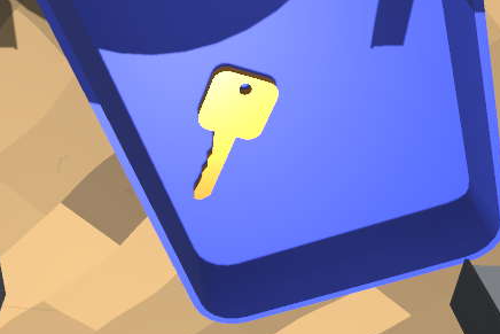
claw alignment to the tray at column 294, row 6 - 2.2 centimeters right, then 3.3 centimeters up
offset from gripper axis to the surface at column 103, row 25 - 3.3 centimeters left, then 2.7 centimeters up
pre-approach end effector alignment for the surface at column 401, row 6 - 5.3 centimeters right, then 3.2 centimeters up
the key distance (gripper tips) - 6.9 centimeters
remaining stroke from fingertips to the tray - 7.3 centimeters
